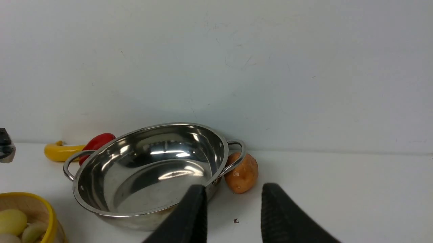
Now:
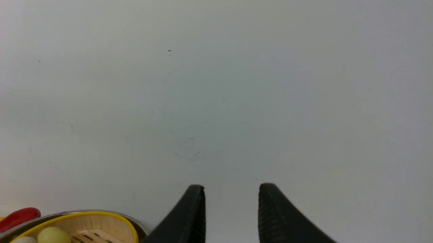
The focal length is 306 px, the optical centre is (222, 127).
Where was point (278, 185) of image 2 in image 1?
[339, 80]
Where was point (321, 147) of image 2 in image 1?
[388, 29]
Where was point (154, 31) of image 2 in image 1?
out of view
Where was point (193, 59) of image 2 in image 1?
out of view
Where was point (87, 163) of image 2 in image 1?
[146, 88]
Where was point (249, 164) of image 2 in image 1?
[305, 63]
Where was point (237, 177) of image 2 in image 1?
[294, 79]
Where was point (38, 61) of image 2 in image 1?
out of view
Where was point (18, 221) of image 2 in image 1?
[99, 147]
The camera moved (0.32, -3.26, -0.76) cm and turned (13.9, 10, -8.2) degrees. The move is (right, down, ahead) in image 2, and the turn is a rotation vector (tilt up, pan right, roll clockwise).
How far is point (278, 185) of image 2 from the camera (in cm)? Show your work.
Same point in image 1: (339, 80)
Lens distortion: small
With the camera's turn undone = (339, 80) rotated by (-13.9, -10, 8.2) degrees = (281, 168)
Parallax in y = 168 − 185 = -17 px
Pixels from centre = 168 − 127 = 41 px
Depth = (focal length × move down − pixels from centre × move ahead) / parallax = (306 × (-3.26) − 41 × (-0.76)) / (-17) = (-997.56 − (-31.16)) / (-17) = -966.4 / (-17) = 56.8 cm
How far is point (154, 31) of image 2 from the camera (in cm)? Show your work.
Same point in image 1: out of view, so can't triangulate
Depth by eye ≈ 52.5 cm
